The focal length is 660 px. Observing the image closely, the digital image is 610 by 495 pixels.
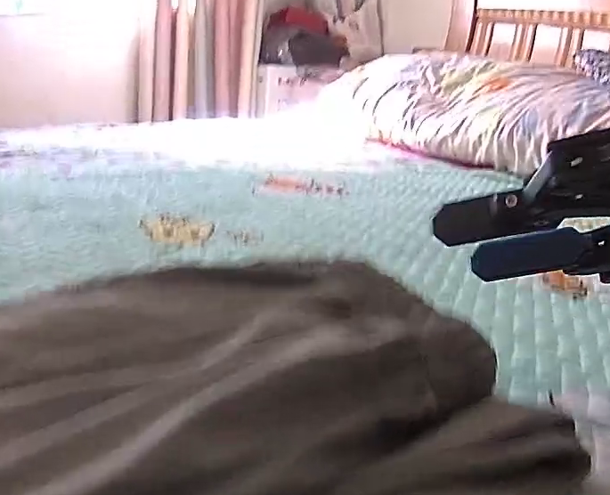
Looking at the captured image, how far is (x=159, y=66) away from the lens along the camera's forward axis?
8.044 ft

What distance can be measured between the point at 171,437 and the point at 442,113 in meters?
1.259

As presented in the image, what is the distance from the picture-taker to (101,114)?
245.3 centimetres

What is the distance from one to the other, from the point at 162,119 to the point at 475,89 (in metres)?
1.451

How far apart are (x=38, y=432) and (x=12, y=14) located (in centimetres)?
244.9

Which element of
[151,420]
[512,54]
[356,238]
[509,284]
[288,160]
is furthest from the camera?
[512,54]

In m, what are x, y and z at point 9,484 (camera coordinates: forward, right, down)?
(0.182, -0.092, 0.071)

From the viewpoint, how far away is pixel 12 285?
437mm

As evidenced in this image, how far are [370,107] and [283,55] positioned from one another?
976 millimetres

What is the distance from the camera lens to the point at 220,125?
1673 millimetres

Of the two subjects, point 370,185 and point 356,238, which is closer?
point 356,238

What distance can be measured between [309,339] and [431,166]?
3.322ft

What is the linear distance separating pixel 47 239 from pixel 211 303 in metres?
0.309

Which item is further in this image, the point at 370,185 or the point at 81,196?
the point at 370,185

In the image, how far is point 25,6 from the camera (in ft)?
7.664

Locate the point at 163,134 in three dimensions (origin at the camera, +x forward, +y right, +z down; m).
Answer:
(1.441, -0.306, -0.254)

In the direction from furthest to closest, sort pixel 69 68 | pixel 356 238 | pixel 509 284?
pixel 69 68 → pixel 356 238 → pixel 509 284

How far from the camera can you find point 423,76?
1573 millimetres

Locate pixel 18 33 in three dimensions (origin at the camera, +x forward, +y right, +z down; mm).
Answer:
(2246, -1037, -840)

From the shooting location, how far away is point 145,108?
2476 millimetres

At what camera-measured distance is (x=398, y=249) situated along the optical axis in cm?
61.8

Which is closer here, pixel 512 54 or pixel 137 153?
pixel 137 153

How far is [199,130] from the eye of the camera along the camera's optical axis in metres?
1.530
